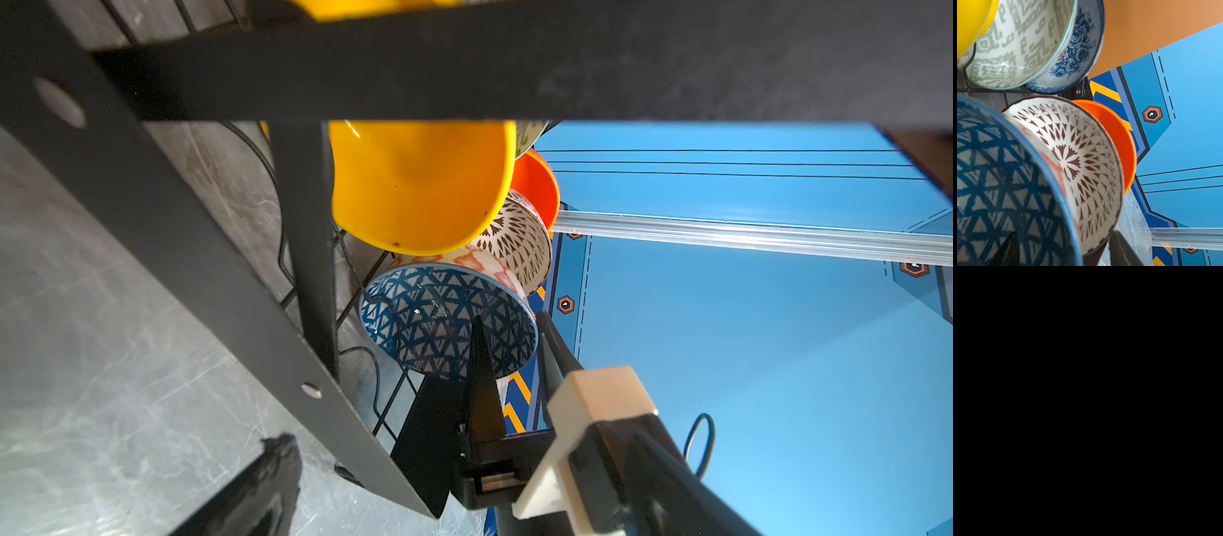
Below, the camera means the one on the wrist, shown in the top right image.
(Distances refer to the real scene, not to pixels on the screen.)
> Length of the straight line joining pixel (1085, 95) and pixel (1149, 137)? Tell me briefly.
About 32.1 cm.
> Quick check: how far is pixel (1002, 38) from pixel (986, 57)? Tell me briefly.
Around 2.1 cm, point to point.
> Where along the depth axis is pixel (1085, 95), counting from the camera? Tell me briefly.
25.5 cm.
